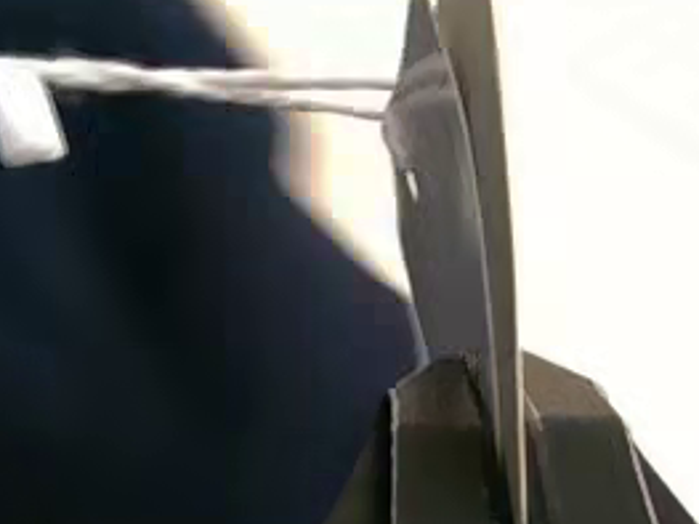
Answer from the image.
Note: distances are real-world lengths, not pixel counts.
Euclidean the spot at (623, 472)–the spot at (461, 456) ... 1.1 cm
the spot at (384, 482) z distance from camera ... 7.2 cm
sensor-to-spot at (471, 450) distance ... 7.3 cm
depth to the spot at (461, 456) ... 7.2 cm
